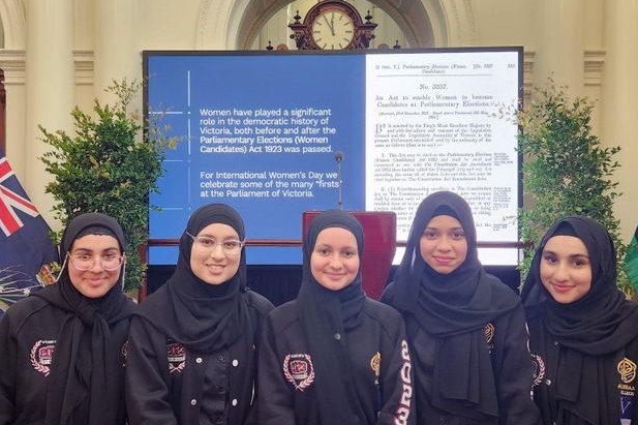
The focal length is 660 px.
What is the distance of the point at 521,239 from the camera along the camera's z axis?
5.05 m

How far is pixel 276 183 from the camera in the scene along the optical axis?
17.6ft

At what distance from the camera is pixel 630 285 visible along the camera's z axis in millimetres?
4702

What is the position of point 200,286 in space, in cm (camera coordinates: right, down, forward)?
(-37, 23, 203)

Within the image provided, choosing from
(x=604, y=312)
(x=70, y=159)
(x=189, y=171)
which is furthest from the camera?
(x=189, y=171)

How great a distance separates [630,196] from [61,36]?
15.8 ft

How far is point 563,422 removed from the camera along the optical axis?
1961 millimetres

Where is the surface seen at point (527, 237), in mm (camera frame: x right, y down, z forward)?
(1530, 182, 4877)

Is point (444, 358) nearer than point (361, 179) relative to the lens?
Yes

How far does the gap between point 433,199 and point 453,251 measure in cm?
19

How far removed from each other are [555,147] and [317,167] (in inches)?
71.8

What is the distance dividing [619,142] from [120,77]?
4.12m

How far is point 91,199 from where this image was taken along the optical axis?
14.8 feet

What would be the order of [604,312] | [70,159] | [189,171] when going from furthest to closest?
[189,171]
[70,159]
[604,312]

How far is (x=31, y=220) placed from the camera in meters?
4.99

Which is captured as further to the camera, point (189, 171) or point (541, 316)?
point (189, 171)

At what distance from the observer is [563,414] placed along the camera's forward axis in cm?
196

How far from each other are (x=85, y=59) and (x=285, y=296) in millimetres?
2632

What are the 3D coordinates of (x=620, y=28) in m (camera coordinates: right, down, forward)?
(2.47, -1.50, 5.46)

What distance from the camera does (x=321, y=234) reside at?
6.51 ft

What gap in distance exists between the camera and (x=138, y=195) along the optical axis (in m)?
4.65

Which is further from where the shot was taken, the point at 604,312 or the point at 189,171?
the point at 189,171

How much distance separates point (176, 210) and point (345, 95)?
166 centimetres
